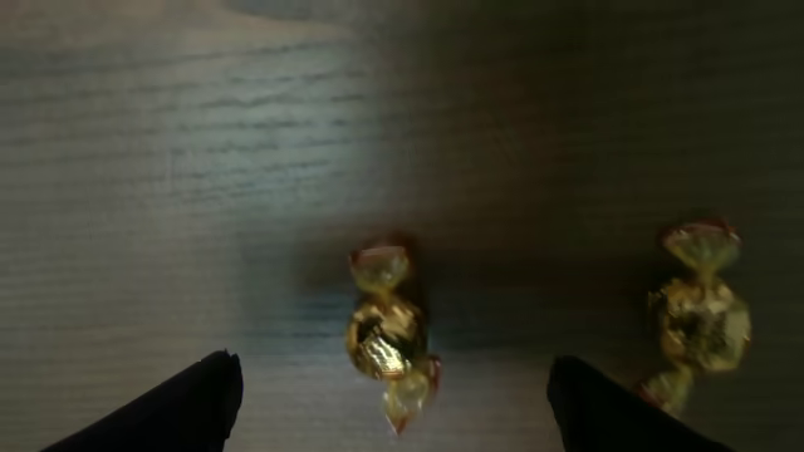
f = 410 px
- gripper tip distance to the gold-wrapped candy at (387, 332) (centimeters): 0.8
